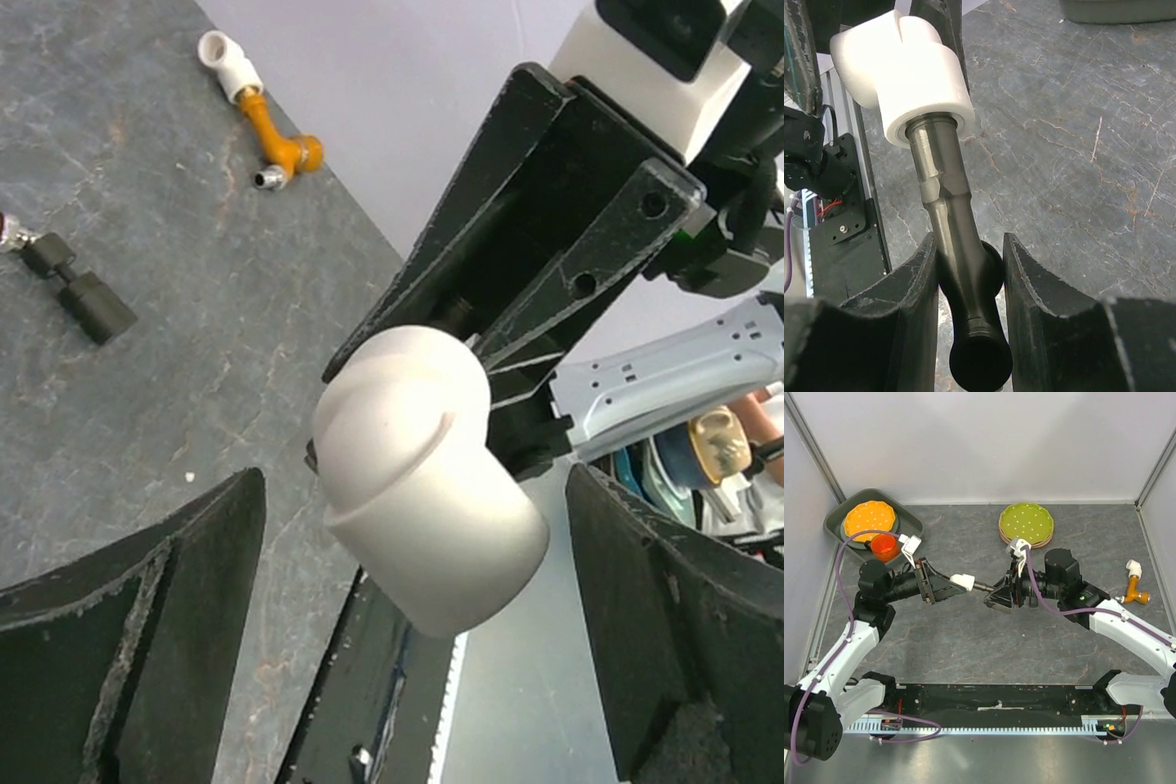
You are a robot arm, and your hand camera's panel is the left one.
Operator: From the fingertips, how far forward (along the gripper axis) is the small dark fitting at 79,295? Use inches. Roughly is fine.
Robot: Close to 9 in.
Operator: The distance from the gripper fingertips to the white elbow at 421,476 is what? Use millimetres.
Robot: Around 40 mm, I'd say.
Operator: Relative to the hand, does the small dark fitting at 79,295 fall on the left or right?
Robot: Easy: left.
